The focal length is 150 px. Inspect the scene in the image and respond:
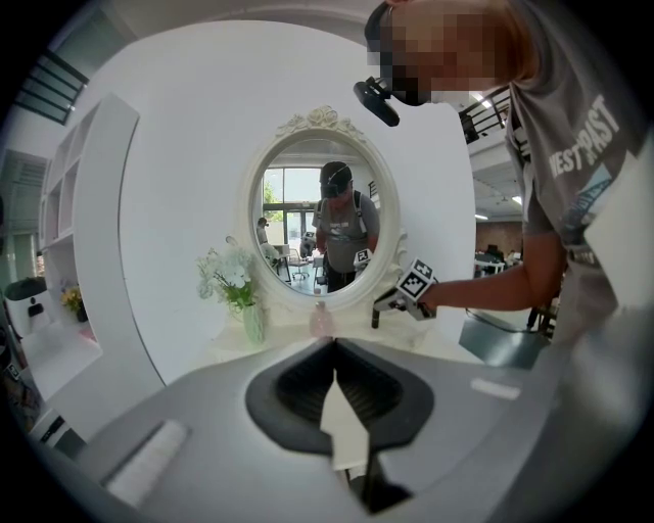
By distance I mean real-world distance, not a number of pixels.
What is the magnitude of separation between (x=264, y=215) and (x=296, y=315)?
1.182 ft

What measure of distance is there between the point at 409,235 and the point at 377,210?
0.543 feet

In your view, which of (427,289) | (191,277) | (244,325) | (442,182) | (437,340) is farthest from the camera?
(442,182)

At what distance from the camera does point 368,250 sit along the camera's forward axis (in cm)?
55.8

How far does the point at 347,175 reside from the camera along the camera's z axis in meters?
0.51

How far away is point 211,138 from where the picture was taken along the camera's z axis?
389 mm

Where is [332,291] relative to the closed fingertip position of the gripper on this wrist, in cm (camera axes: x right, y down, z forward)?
(0.3, 5.7, 44.7)

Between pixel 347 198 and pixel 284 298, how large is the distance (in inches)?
16.25

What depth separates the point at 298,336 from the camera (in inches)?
18.31

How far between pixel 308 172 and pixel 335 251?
0.976 ft

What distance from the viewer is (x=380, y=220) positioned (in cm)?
54.5

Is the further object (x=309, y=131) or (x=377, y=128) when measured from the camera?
(x=377, y=128)

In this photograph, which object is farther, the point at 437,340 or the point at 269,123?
the point at 437,340

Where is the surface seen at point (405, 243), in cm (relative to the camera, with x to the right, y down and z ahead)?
(29.0, -7.0, 55.5)

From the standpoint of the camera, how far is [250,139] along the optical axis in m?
0.41

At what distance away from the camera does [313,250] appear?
533 mm

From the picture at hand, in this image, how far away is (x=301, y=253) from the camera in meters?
0.53

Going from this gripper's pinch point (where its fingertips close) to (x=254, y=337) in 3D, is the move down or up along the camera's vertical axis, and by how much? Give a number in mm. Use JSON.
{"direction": "down", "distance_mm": 172}

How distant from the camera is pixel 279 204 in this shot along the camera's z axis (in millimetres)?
487

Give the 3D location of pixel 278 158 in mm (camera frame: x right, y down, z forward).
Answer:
(-176, -354, 458)

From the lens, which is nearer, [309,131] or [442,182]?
[309,131]

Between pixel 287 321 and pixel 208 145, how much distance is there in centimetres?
70.6

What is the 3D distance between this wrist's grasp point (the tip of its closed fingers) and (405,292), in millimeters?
332

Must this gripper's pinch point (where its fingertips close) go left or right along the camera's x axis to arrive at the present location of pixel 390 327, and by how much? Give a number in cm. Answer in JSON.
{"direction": "right", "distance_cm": 21.1}

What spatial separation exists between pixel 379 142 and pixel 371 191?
0.678ft

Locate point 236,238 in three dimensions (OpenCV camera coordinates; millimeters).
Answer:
(-294, -73, 441)

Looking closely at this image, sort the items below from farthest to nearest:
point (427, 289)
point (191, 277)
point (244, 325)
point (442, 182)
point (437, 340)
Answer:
point (442, 182), point (437, 340), point (191, 277), point (244, 325), point (427, 289)
